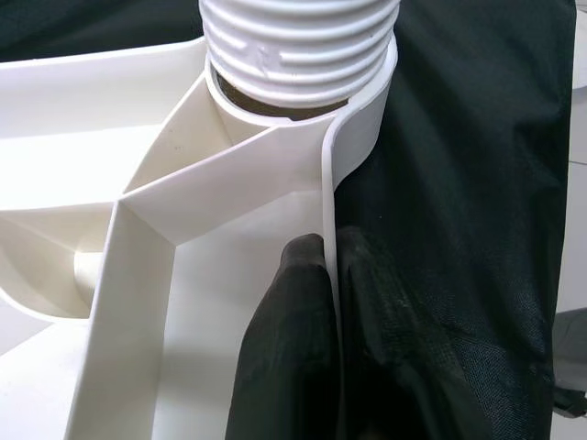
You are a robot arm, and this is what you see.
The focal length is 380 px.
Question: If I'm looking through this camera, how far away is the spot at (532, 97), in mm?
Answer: Approximately 138mm.

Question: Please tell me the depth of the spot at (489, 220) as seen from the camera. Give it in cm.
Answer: Approximately 12.0cm.

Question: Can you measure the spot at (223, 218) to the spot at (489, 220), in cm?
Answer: Approximately 9.1cm.

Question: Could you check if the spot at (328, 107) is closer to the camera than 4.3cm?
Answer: No.

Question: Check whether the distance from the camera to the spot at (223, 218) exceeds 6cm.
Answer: Yes.

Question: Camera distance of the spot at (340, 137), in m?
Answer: Approximately 0.111m.

